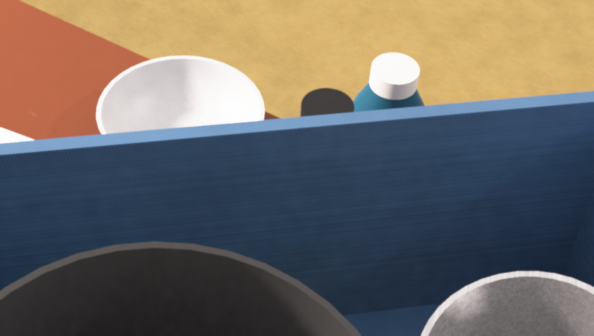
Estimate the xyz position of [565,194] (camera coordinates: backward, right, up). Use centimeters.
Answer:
(-58.4, 15.5, -1.6)

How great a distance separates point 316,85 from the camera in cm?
176.7

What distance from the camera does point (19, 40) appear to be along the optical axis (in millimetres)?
805

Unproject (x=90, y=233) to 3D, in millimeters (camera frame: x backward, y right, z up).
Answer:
(-535, -109, -35)

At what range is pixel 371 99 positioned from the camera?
0.638 meters

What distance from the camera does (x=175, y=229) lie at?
0.545m

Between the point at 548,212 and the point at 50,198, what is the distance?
284 millimetres

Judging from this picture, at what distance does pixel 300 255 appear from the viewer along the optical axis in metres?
0.580

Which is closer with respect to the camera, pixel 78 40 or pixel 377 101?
pixel 377 101

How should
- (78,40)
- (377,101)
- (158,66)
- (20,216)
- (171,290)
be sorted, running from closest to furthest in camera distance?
(171,290)
(20,216)
(377,101)
(158,66)
(78,40)

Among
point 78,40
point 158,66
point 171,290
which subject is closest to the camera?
point 171,290

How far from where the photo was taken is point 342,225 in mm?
568

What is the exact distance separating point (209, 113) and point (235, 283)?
36.0 cm

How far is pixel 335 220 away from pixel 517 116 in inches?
4.51

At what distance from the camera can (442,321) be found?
1.415 ft

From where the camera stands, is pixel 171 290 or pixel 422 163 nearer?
pixel 171 290

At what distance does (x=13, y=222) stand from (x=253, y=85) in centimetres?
25.7

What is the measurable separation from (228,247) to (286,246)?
0.033 m

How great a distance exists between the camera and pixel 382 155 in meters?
0.532

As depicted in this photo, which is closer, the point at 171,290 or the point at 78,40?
the point at 171,290

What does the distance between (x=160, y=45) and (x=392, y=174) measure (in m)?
1.330

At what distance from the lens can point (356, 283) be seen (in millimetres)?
610

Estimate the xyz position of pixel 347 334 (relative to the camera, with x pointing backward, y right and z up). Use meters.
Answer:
(-0.380, 0.019, -0.063)
